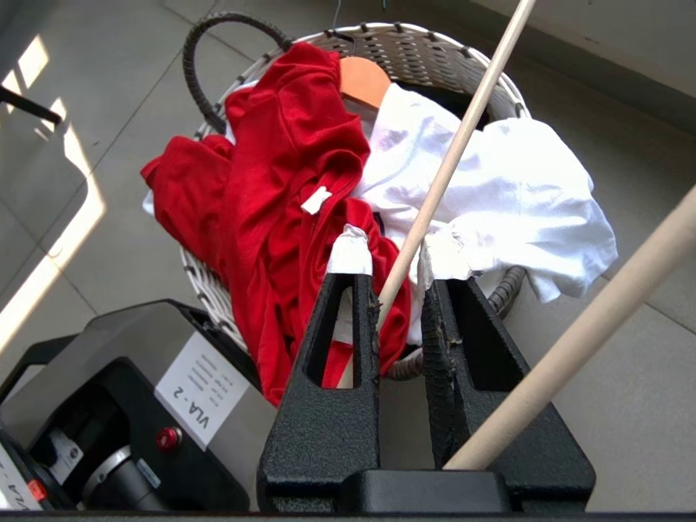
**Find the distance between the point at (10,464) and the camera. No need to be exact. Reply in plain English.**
The range from the camera to the point at (10,464) is 438 mm.

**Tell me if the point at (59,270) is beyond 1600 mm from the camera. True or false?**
false

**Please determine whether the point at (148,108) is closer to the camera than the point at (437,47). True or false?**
false

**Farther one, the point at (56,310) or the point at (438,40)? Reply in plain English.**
Of the pair the point at (56,310) and the point at (438,40), the one farther out is the point at (56,310).

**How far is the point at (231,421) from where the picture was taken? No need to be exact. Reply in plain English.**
Relative to the camera, the point at (231,421) sits at a depth of 537 mm.

